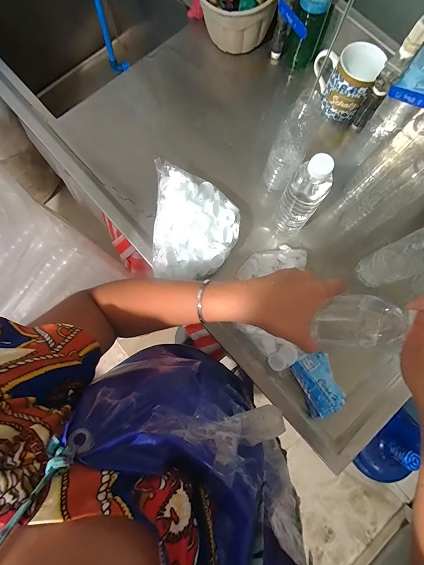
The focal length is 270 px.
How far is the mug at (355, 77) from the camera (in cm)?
55.1
